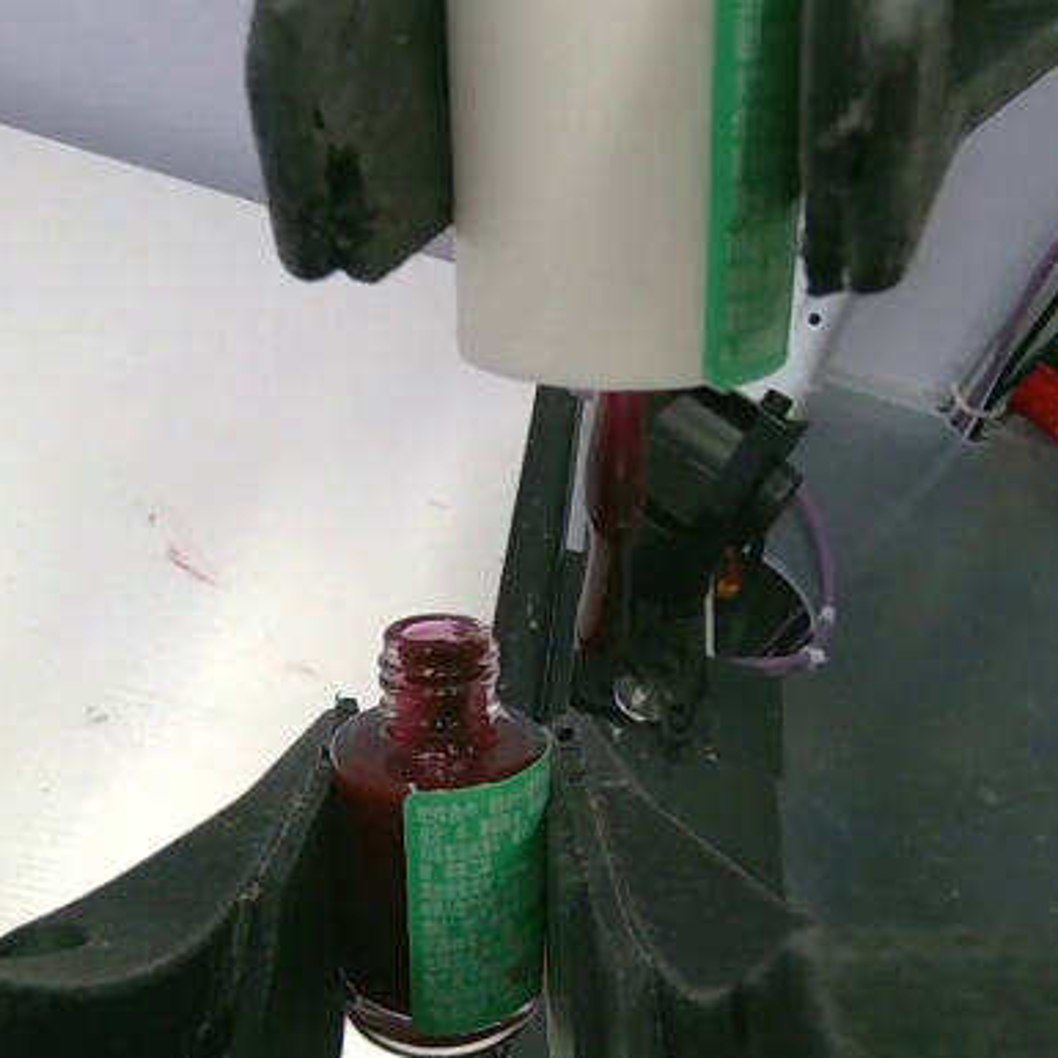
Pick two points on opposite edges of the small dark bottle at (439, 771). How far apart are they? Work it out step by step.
Actual size: about 4.8 cm
Endpoints: (439, 616), (439, 1056)
Size in pixels = 1056 - 616 = 440 px
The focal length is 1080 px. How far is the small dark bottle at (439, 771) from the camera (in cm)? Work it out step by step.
Depth = focal length * actual size / size in pixels = 1080 * 4.8 / 440 = 11.8 cm
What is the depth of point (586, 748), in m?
0.128
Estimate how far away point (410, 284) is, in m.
0.742
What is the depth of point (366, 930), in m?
0.116
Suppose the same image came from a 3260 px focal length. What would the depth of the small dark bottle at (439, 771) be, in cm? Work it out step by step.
Depth = focal length * actual size / size in pixels = 3260 * 4.8 / 440 = 35.6 cm
